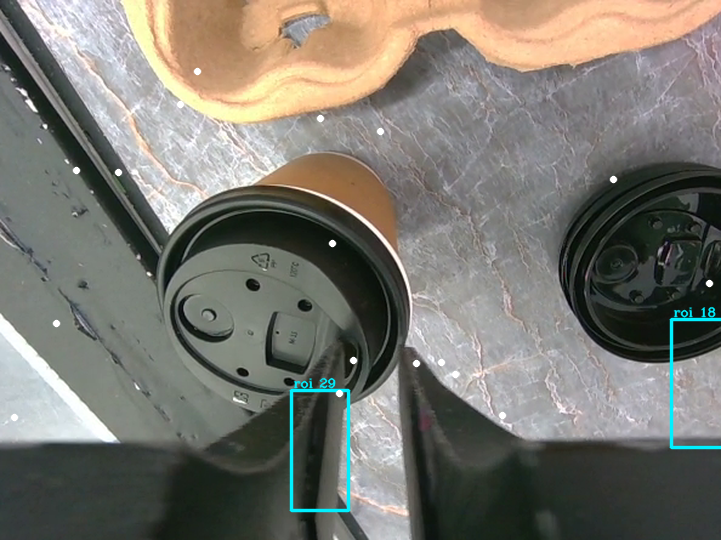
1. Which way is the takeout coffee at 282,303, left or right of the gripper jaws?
For the takeout coffee at 282,303, it's left.
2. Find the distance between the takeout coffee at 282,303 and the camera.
Maybe 147 mm.
